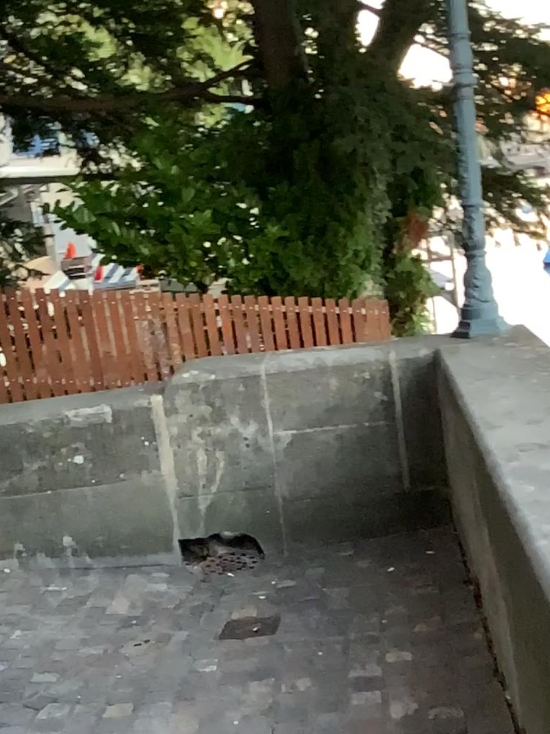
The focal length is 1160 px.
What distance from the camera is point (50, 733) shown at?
3318 millimetres

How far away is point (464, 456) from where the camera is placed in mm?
3656

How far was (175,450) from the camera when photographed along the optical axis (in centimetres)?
496

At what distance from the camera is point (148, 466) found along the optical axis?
196 inches

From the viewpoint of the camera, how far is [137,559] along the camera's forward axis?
16.3ft

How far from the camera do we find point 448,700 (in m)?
3.23

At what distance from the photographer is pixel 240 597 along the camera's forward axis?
437 cm
